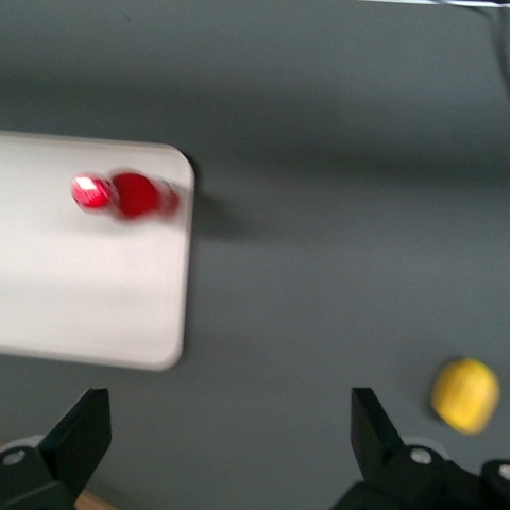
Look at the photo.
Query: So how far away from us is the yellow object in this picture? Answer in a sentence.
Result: Looking through the camera, the yellow object is about 45.7cm away.
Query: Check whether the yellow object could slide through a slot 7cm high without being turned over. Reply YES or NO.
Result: YES.
